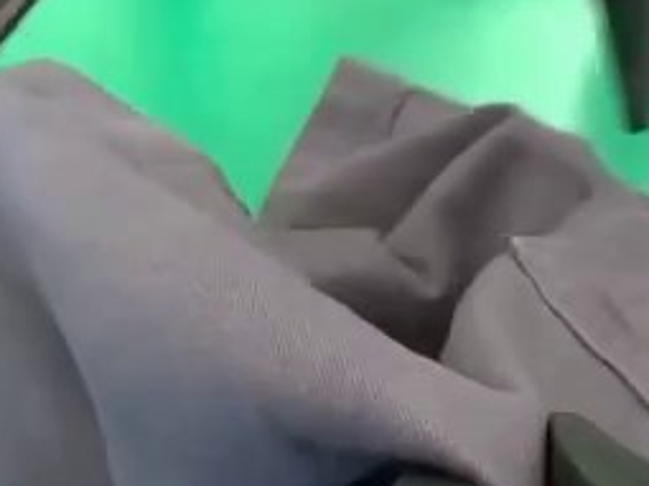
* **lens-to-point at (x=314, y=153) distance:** 37.5 centimetres
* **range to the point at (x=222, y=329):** 10.9 centimetres
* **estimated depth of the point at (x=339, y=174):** 34.6 centimetres
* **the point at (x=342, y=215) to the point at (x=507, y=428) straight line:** 24.4 centimetres
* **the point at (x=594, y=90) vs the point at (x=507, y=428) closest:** the point at (x=507, y=428)
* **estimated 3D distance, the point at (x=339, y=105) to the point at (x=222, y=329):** 29.8 centimetres
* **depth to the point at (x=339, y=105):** 39.7 centimetres
